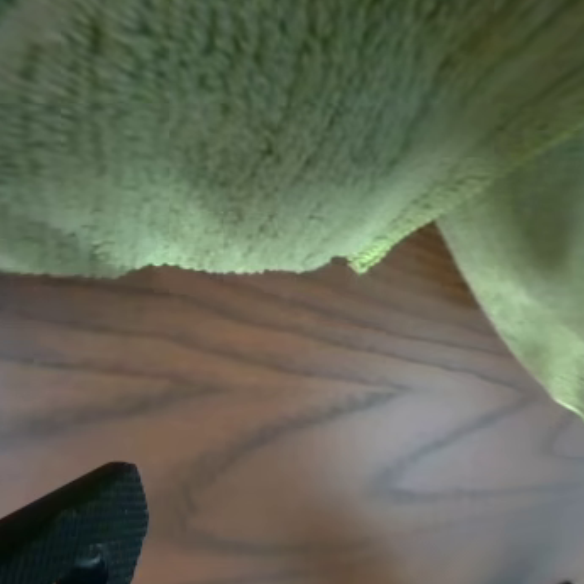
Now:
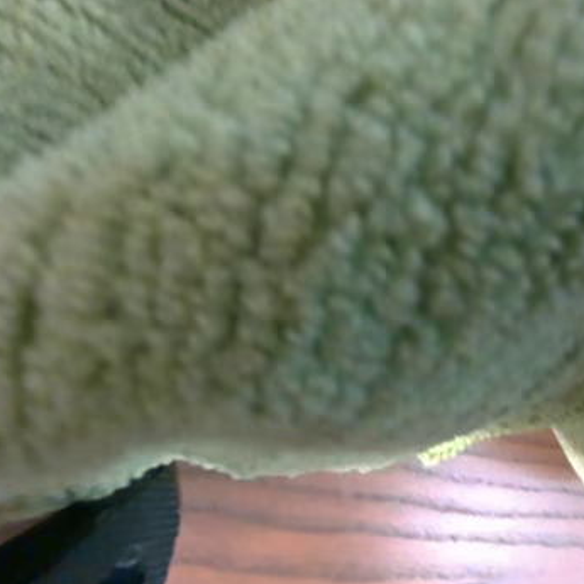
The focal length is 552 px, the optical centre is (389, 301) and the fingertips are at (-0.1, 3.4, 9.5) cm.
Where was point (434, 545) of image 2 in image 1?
[355, 354]
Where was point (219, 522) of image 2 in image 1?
[190, 307]
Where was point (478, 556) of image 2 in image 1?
[390, 368]
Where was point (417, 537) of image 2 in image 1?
[341, 345]
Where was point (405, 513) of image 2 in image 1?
[334, 323]
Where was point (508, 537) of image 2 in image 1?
[416, 357]
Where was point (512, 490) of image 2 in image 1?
[418, 316]
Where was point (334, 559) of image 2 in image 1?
[277, 352]
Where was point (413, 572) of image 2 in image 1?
[339, 374]
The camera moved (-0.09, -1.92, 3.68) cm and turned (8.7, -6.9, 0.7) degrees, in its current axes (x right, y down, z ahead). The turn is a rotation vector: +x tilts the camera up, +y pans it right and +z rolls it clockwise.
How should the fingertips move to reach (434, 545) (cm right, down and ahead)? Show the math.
In image 1: (355, 354)
Lens distortion: small
With the camera's turn undone = (355, 354) rotated by (-8.7, 6.9, -0.7) degrees = (423, 441)
Disparity in y = 441 - 545 = -104 px
Pixels from centre = 441 - 301 = 140 px
Depth = (focal length × move down - pixels from centre × move ahead) / disparity = (552 × (-1.92) - 140 × 3.68) / (-104) = (-1059.84 - 515.2) / (-104) = -1575.04 / (-104) = 15.1 cm
Right of the camera = (x - centre x) × depth / focal length = (434 - 389) × 15.1 / 552 = 1.2 cm
Down from the camera = (y - centre y) × depth / focal length = (545 - 301) × 15.1 / 552 = 6.7 cm
Offset = (right, down, depth) - fingertips = (1.2, 6.7, 15.1) - (-0.1, 3.4, 9.5) = (1.3, 3.3, 5.6) cm
Between the fingers? no
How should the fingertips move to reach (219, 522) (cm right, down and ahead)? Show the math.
In image 1: (190, 307)
Lens distortion: small
With the camera's turn undone = (190, 307) rotated by (-8.7, 6.9, -0.7) degrees = (261, 392)
Disparity in y = 392 - 522 = -130 px
Pixels from centre = 392 - 301 = 91 px
Depth = (focal length × move down - pixels from centre × move ahead) / disparity = (552 × (-1.92) - 91 × 3.68) / (-130) = (-1059.84 - 334.88) / (-130) = -1394.72 / (-130) = 10.7 cm
Right of the camera = (x - centre x) × depth / focal length = (219 - 389) × 10.7 / 552 = -3.3 cm
Down from the camera = (y - centre y) × depth / focal length = (522 - 301) × 10.7 / 552 = 4.3 cm
Offset = (right, down, depth) - fingertips = (-3.3, 4.3, 10.7) - (-0.1, 3.4, 9.5) = (-3.2, 0.9, 1.2) cm
Between the fingers? maybe
